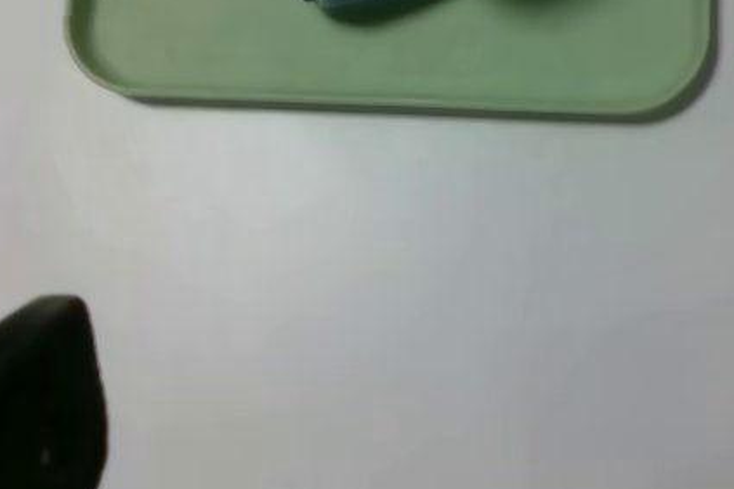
- Find the left/right offset of the tray at pixel (191, 30) relative to the tips of the gripper.
- My estimate is 125 millimetres left.
- How far ahead of your fingertips is the tray at pixel (191, 30), counting only the way the gripper faces?
- 309 millimetres ahead.
